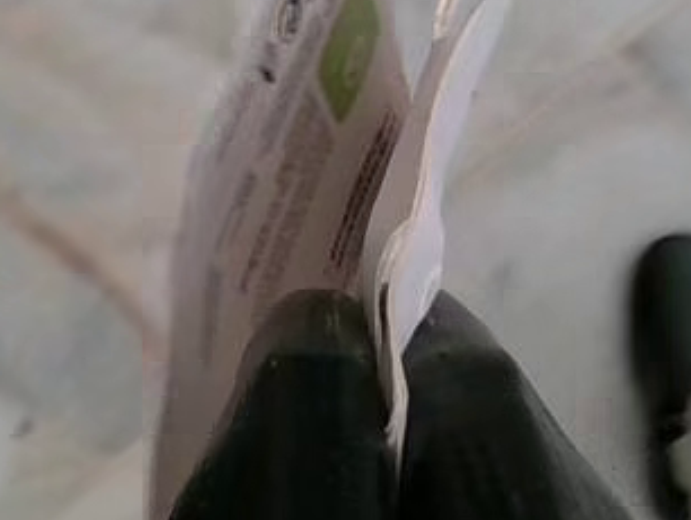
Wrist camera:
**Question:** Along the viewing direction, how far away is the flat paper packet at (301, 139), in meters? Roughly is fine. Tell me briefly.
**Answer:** From the lens, the flat paper packet at (301, 139) is about 0.13 meters away.

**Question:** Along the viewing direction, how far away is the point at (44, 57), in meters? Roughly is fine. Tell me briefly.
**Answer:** From the lens, the point at (44, 57) is about 0.75 meters away.

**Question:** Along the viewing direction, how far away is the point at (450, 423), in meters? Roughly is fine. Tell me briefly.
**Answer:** From the lens, the point at (450, 423) is about 0.07 meters away.

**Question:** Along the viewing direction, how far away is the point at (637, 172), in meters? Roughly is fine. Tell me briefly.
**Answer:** From the lens, the point at (637, 172) is about 0.63 meters away.

